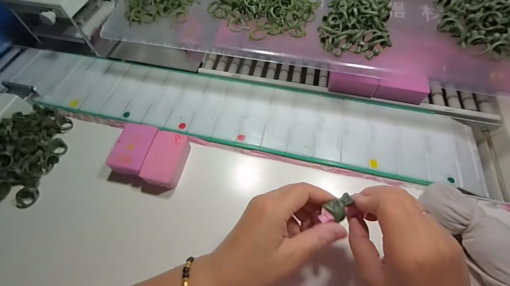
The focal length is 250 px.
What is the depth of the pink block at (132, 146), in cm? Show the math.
Edge pixels: (142, 124), (120, 174)
Physical span ≈ 7.7 cm
Apparent span = sqrt((142 - 120)^2 + (174 - 124)^2) = 55 px
Distance from the camera = focal length * physical span / apparent span = 250 * 7.7 / 55 = 35.0 cm
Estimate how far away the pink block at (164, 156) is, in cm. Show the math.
Edge pixels: (175, 132), (155, 186)
Physical span ≈ 7.9 cm
Apparent span = sqrt((175 - 155)^2 + (186 - 132)^2) = 58 px
Distance from the camera = focal length * physical span / apparent span = 250 * 7.9 / 58 = 34.1 cm
